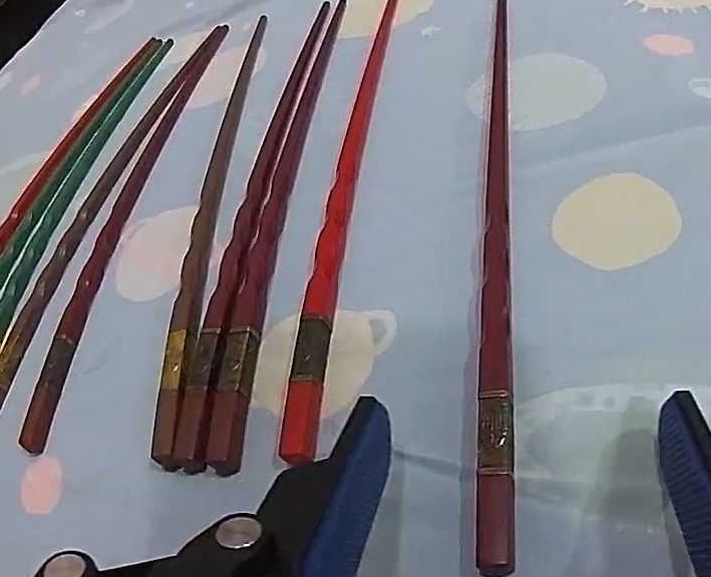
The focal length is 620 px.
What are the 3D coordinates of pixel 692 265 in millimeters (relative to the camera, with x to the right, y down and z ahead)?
(83, -5, 139)

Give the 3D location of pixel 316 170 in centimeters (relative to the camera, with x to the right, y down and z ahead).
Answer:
(-1.4, -4.0, 21.1)

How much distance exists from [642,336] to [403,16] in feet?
0.642

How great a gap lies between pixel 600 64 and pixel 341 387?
0.147 metres

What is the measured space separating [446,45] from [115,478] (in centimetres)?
19.8

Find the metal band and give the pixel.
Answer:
[493,437]

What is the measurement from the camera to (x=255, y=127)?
0.241m

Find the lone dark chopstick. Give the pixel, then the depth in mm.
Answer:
(495, 276), 155 mm

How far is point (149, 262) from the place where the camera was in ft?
0.683

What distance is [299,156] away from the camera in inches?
8.58

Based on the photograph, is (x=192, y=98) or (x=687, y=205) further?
(x=192, y=98)

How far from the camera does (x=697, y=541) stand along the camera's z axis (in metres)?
0.082

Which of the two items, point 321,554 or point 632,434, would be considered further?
point 632,434

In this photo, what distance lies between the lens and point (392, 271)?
0.171 m

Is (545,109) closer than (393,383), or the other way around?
(393,383)

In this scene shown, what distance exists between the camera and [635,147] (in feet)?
0.560

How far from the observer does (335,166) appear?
20.9cm

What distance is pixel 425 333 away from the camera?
0.508 ft

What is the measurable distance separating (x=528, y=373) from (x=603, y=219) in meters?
0.051
